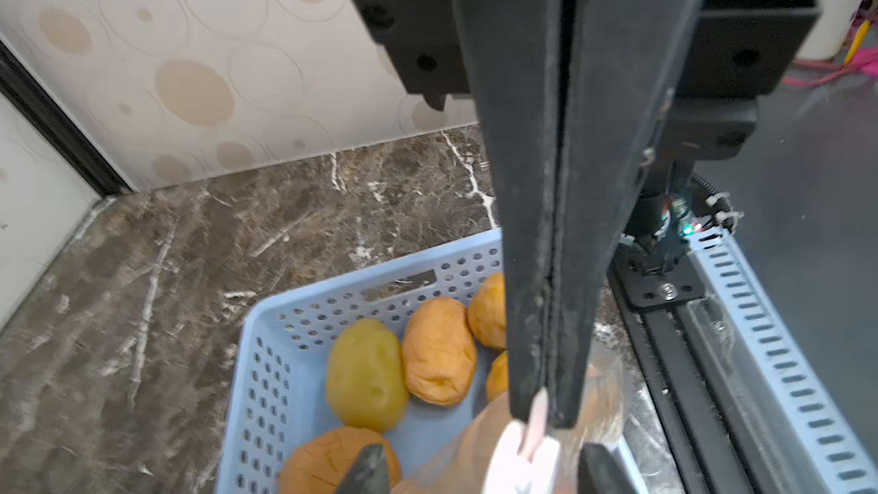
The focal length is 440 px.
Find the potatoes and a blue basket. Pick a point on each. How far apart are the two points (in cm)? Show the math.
Potatoes: at (439, 351), depth ≈ 35.5 cm
Blue basket: at (270, 368), depth ≈ 37.0 cm
Difference in the image plane ≈ 14.6 cm
Depth difference = 37.0 - 35.5 = 1.5 cm
Straight-line distance = √(difference in the image plane² + depth difference²) = √(14.6² + 1.5²) = 14.7 cm
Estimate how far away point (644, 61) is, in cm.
7.8
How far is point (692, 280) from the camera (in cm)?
41.2
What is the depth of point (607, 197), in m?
0.08
